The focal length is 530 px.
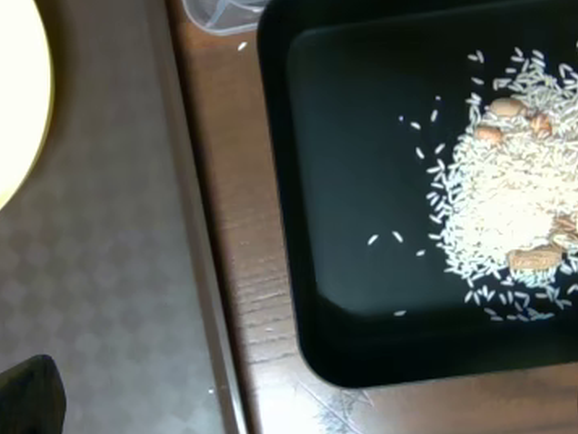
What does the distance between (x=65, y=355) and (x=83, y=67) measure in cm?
15.6

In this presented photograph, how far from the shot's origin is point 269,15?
24.0cm

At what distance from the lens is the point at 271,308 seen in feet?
0.929

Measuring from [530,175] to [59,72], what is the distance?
0.837ft

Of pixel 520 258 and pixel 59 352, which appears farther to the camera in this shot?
pixel 59 352

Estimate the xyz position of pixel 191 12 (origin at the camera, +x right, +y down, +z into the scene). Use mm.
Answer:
(-51, -108, 276)

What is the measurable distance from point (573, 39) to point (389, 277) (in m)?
0.156

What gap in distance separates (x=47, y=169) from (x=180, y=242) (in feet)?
0.270

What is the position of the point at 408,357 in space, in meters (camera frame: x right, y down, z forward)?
(0.062, 0.072, 0.268)

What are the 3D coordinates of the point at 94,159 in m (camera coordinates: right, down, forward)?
(-0.104, -0.031, 0.286)

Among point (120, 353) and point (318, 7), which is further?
point (120, 353)

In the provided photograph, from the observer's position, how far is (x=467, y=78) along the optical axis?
0.876 feet

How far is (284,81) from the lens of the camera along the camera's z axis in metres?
0.273

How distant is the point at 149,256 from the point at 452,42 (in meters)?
0.195

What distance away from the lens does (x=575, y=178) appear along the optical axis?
0.263 meters

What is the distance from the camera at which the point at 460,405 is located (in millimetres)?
278

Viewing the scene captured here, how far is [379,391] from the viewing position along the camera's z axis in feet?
0.923

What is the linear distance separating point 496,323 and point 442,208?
0.067 metres

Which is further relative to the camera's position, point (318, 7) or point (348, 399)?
point (348, 399)

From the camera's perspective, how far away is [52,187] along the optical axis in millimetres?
288

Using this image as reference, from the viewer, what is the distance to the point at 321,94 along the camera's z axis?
27.4cm
